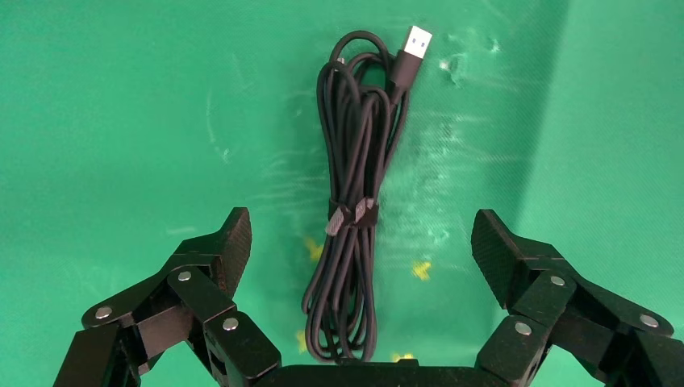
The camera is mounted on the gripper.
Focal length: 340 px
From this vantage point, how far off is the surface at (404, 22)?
approx. 18.0 centimeters
